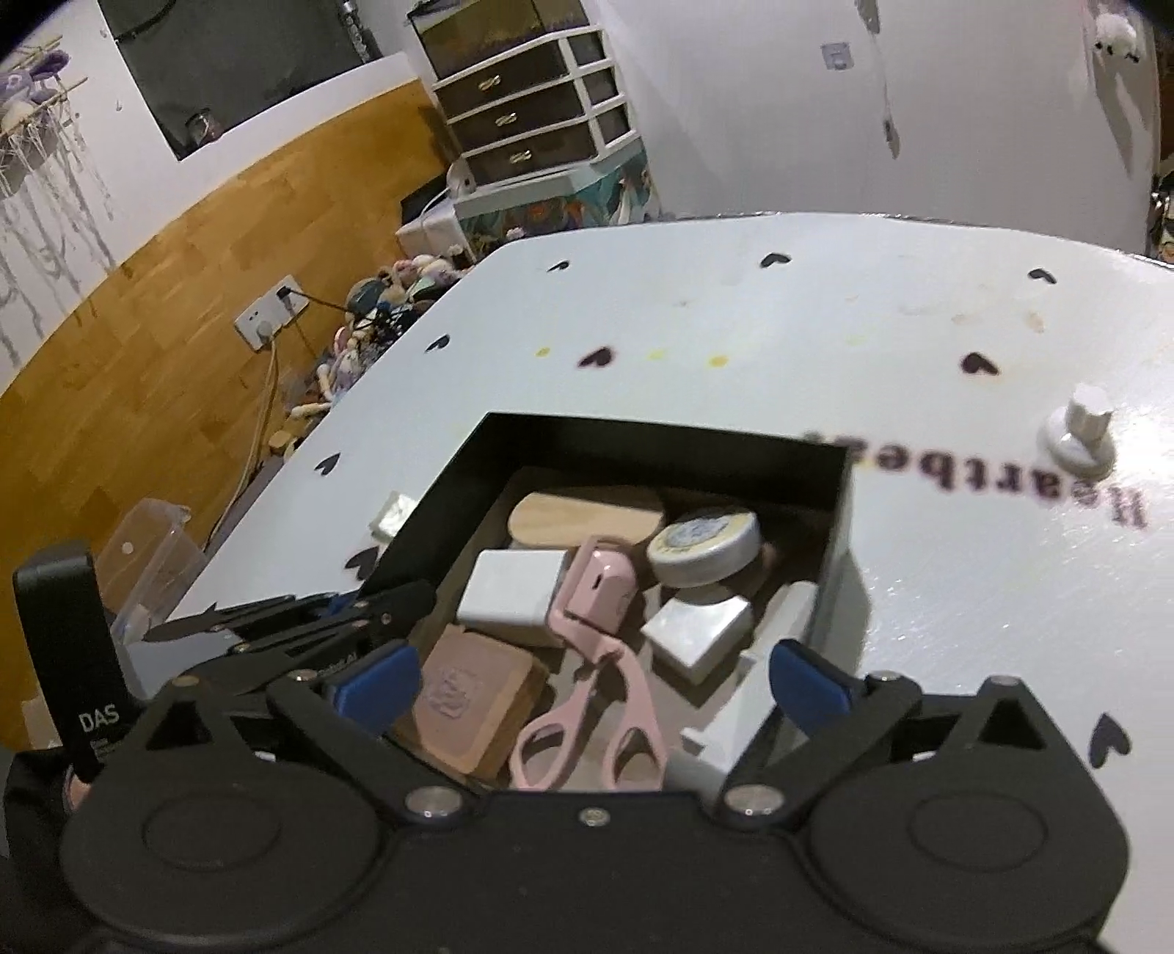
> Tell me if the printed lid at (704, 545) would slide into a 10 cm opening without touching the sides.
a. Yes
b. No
a
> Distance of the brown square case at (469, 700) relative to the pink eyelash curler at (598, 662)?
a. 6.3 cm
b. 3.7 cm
a
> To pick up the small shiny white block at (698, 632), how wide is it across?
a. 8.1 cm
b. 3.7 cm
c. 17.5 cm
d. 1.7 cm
b
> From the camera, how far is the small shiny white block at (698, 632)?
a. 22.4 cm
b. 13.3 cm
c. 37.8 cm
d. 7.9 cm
a
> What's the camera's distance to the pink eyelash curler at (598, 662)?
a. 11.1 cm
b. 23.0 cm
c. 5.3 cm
b
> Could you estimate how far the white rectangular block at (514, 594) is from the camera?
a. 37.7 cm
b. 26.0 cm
b
